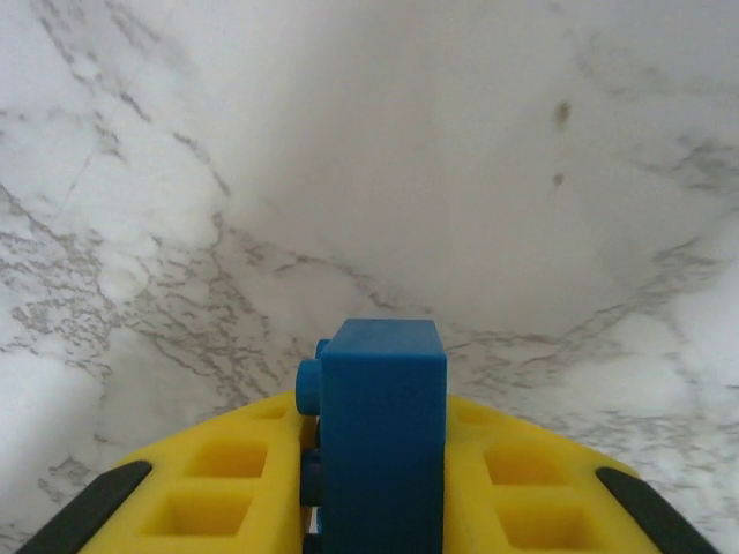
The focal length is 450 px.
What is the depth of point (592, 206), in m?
0.116
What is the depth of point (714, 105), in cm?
11.7
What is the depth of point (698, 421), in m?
0.120
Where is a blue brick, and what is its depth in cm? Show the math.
Position in the image: (381, 428)
Endpoints: (316, 436), (445, 436)
Size in pixels = 445 − 316 = 129 px
Actual size ≈ 2.0 cm
Distance = focal length × actual size / size in pixels = 450 × 2.0 / 129 = 7.0 cm
